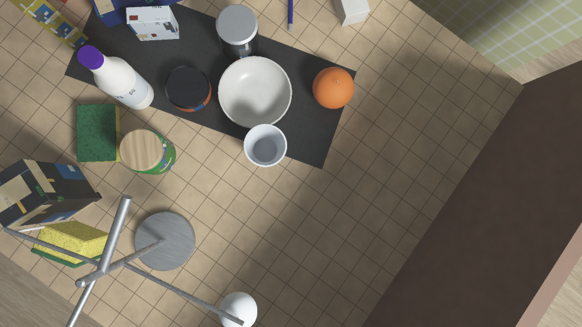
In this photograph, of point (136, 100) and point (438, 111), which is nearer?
point (136, 100)

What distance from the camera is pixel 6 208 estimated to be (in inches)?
22.83

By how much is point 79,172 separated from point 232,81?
0.332 m

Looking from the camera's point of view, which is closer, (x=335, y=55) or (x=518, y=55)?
(x=335, y=55)

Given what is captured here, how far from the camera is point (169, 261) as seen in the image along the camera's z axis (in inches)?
30.33

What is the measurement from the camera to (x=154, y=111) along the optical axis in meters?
0.802

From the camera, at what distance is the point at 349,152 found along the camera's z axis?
82.3 cm

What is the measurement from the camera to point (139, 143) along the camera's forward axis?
690 millimetres

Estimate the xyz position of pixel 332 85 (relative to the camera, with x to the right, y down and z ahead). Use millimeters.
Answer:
(76, -143, 755)

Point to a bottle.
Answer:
(117, 78)

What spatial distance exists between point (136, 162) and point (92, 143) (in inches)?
5.50

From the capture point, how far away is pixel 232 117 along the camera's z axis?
0.785 metres

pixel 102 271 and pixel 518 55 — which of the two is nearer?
pixel 102 271

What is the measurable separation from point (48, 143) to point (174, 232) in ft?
0.975

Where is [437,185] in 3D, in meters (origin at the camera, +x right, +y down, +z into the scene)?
(0.298, 0.046, 0.831)

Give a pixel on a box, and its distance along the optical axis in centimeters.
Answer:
[152,23], 73.2 centimeters

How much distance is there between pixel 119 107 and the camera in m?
0.797

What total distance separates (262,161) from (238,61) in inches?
7.78

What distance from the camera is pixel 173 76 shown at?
773 millimetres

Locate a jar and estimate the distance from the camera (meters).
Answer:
(147, 152), 0.690 meters

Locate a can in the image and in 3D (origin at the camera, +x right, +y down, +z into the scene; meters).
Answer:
[238, 32], at (-0.092, -0.229, 0.712)
